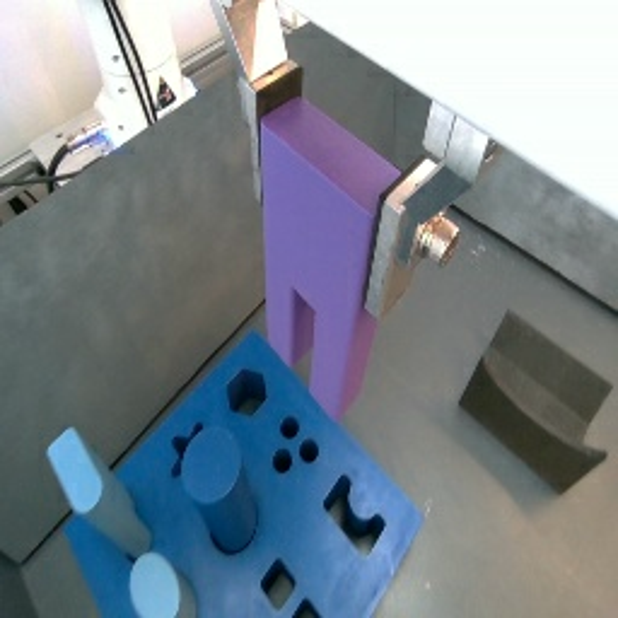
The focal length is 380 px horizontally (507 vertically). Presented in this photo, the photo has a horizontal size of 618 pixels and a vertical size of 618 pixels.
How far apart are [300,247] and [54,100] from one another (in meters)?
0.86

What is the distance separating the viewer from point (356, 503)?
0.34m

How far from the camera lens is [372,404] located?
1.452 ft

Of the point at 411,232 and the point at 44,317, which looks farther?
the point at 44,317

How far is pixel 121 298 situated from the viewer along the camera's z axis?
1.352 ft

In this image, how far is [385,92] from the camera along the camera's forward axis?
62.4 cm

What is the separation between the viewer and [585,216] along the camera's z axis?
0.51 m

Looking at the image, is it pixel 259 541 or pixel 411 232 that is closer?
pixel 411 232

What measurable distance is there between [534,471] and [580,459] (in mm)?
58

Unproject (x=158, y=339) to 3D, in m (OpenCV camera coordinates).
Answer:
(-0.165, 0.024, 0.434)

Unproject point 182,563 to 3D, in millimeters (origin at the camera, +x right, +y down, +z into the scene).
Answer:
(-102, 162, 321)

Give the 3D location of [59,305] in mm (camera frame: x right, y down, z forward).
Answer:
(-245, -5, 379)

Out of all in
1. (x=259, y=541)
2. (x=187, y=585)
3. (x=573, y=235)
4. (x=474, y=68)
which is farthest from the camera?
(x=573, y=235)

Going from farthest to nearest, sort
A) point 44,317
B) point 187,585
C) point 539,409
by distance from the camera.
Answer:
point 539,409 > point 44,317 > point 187,585

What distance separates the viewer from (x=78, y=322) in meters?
0.39

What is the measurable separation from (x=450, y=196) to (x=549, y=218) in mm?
530

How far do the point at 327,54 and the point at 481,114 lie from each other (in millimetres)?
559

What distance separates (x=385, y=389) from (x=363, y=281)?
33.7 cm

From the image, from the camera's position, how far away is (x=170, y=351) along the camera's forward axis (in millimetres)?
442

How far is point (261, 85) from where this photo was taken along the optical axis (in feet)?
0.45

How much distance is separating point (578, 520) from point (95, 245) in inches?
21.28

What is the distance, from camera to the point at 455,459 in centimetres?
41.0

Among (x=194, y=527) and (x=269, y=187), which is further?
(x=194, y=527)
